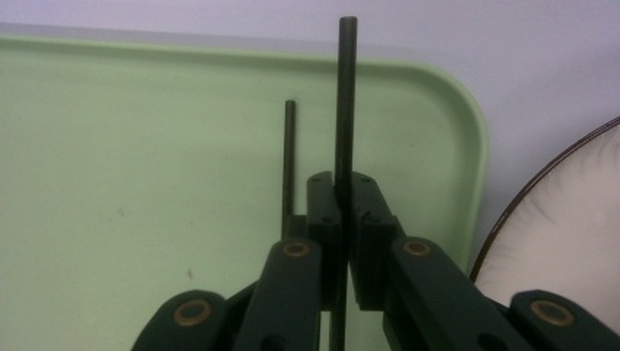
**How far would I have to move to get from the green tray at (146,146) to the spot at pixel (81,31) in a straight line? Answer in centimeters.**
7.1 cm

**How far would I have to move to get from the spot at pixel (383,54) to the spot at pixel (386,221) in a straight line? Answer in centimeters.**
8.9 cm

**How far would I have to move to get from the spot at pixel (494,44) to the spot at pixel (486,325) in a straight line? Answer in centimeters.**
12.1 cm

**How far would I have to move to get from the spot at pixel (301,138) to the spot at pixel (224,167) in a straight line? Answer in centimeters.**
4.2 cm

**Is the spot at pixel (81,31) less than 9.3 cm away from where the picture was taken? True or false?**
False

**depth of the green tray at (146,146)
Answer in centimeters.**
16.6 cm

**Depth ordering question: the spot at pixel (486,325) in front of the spot at pixel (301,138) relative to the camera? True or false?**
True

**Say which is nearer to the lens: the spot at pixel (386,221) or the spot at pixel (494,44).**
The spot at pixel (386,221)

